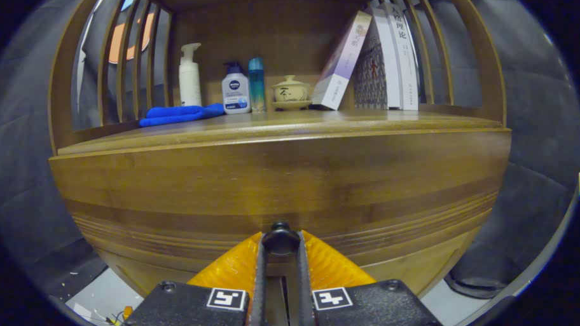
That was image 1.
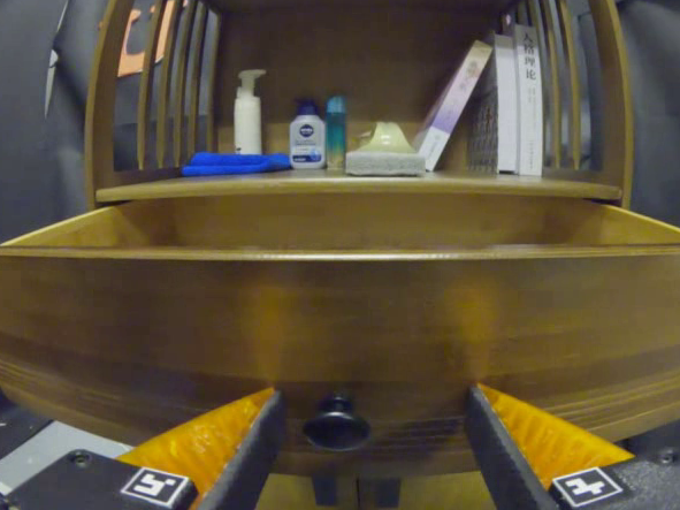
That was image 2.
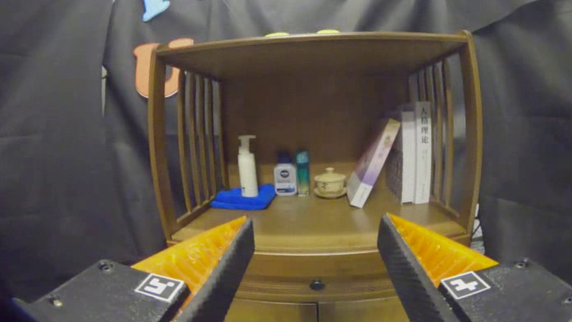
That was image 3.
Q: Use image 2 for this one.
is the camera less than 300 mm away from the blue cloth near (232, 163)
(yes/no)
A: No
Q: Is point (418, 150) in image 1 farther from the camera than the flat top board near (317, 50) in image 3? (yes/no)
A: No
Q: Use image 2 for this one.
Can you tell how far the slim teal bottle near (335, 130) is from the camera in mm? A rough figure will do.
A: About 595 mm
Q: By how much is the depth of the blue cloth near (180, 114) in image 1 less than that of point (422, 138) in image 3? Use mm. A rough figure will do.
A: 211 mm
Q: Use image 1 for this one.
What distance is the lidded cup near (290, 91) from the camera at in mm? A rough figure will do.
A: About 385 mm
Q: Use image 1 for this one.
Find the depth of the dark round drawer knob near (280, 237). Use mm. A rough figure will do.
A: About 139 mm
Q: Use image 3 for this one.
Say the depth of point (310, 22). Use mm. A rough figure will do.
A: About 976 mm
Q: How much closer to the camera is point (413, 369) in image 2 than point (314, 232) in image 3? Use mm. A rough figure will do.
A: 366 mm
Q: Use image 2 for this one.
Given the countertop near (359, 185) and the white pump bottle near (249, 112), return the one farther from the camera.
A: The white pump bottle
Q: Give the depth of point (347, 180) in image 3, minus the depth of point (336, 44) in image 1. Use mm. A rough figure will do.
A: 388 mm
